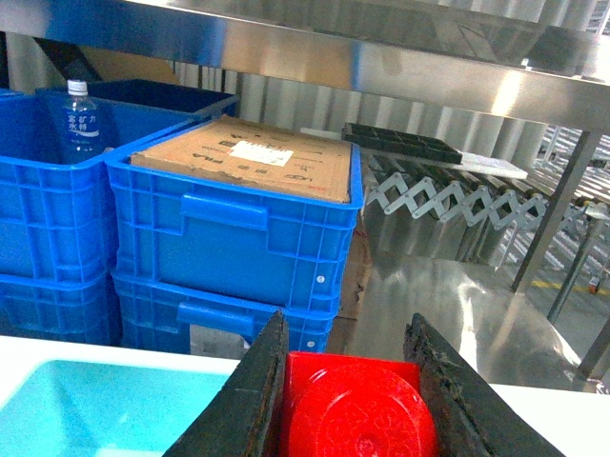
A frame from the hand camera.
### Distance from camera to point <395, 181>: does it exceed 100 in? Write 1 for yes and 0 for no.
0

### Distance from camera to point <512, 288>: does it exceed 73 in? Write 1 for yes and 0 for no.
0

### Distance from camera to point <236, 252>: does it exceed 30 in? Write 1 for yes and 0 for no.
0

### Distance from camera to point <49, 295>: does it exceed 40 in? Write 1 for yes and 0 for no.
0

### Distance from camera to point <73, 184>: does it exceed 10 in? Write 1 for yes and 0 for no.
1

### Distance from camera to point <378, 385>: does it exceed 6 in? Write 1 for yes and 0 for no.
0

